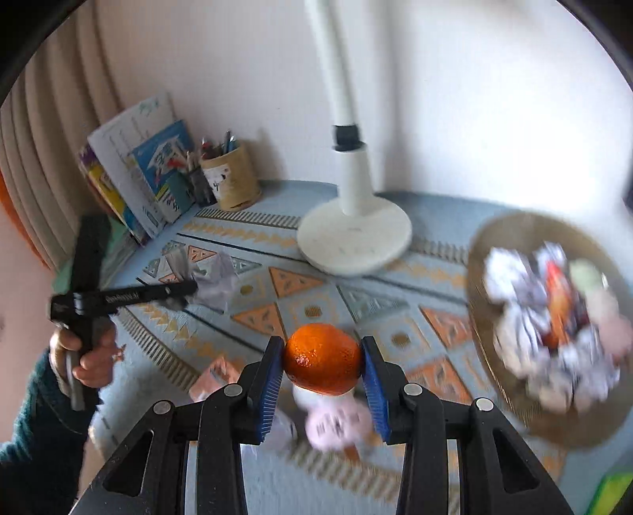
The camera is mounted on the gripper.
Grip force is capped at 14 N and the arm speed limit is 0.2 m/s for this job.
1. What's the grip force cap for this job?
14 N
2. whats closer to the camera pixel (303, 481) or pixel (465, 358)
Pixel (303, 481).
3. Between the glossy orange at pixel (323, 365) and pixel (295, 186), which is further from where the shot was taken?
Pixel (295, 186).
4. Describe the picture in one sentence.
A black gripper holds an orange fruit over a table with a patterned cloth, with a white stand, books, a pen cup and a bowl of wrapped items around it, while a hand grips another black device on the left.
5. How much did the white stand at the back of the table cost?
Can't tell from a photo.
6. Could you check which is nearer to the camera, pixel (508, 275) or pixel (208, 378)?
Pixel (508, 275).
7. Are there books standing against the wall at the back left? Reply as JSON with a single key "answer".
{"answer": "yes"}
